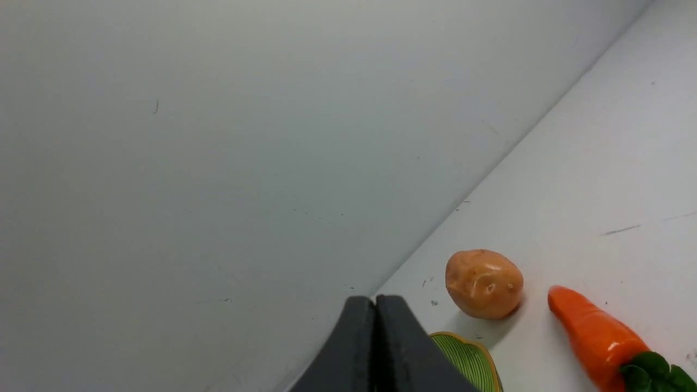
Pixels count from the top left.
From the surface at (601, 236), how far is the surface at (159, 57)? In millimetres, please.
539
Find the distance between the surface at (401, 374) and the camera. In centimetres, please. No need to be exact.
8
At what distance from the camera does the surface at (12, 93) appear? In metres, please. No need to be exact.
0.60
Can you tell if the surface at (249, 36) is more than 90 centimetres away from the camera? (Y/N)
N.
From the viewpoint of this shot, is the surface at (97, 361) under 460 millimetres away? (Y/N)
N.
